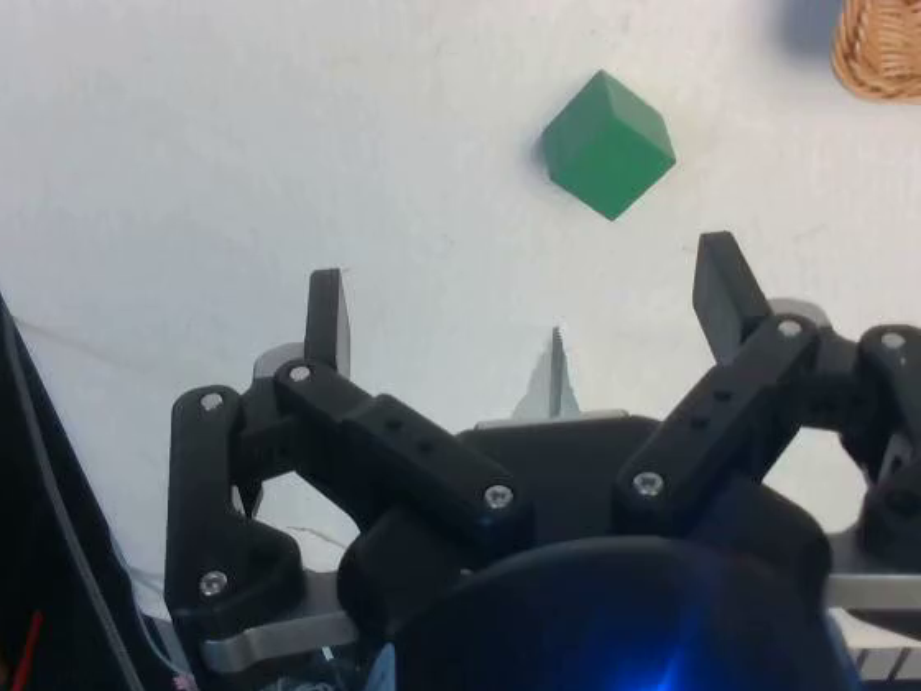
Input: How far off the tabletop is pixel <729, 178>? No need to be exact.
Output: 0 inches
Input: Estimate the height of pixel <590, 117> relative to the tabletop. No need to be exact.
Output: 1 inch
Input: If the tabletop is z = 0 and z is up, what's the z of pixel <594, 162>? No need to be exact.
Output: 2 inches
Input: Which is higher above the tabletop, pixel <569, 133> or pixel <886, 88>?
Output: Pixel <886, 88>
